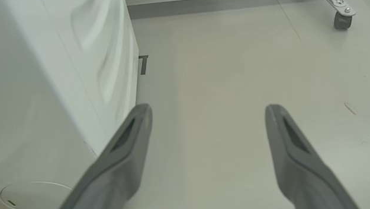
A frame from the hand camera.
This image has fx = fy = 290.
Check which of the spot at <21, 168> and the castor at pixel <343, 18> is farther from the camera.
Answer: The castor at pixel <343, 18>
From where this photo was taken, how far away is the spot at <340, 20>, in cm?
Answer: 77.5 centimetres
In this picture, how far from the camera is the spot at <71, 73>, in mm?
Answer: 328 millimetres
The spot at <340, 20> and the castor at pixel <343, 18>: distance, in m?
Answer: 0.013 metres
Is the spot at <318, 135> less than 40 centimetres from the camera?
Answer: No
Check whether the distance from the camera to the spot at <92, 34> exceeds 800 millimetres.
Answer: No
